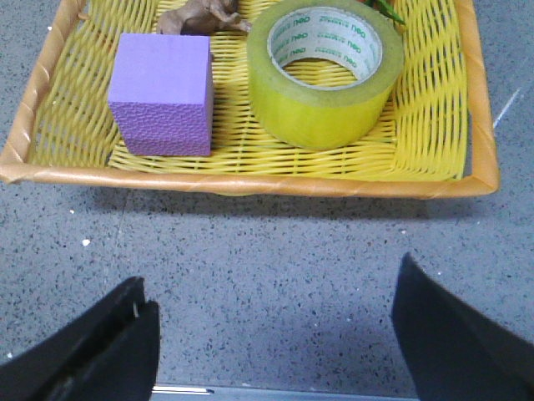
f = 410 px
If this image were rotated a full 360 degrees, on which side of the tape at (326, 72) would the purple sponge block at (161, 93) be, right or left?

left

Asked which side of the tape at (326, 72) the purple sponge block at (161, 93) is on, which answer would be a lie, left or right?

right

